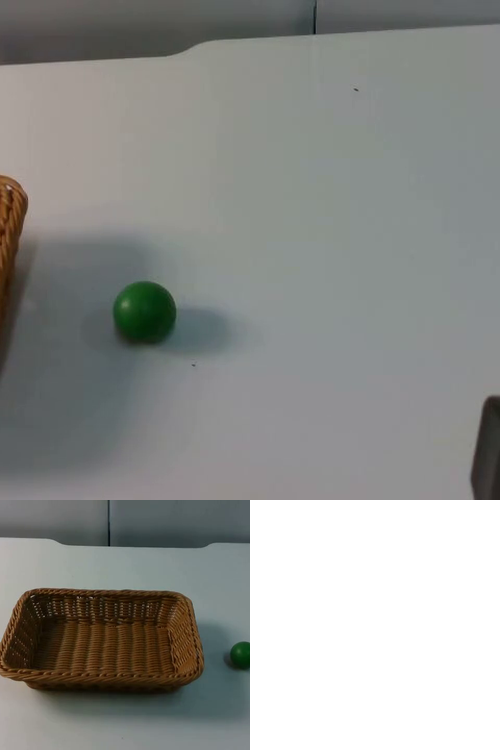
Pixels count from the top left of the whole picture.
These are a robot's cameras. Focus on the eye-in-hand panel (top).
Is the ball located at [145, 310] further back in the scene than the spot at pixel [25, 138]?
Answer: No.
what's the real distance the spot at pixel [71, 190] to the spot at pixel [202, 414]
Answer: Approximately 26.1 cm.
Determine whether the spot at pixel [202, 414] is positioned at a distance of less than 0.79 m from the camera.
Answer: Yes.
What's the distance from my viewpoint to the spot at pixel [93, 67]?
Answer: Approximately 72.7 cm.
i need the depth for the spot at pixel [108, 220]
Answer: Approximately 56.1 cm.
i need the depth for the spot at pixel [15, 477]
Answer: Approximately 40.8 cm.
